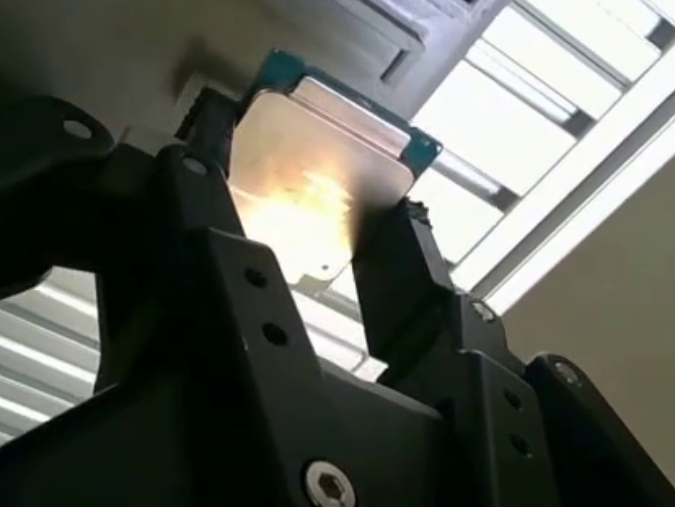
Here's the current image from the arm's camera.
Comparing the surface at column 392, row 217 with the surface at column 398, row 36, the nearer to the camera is the surface at column 392, row 217.
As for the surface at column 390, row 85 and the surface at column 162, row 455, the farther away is the surface at column 390, row 85.
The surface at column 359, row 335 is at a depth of 30cm.
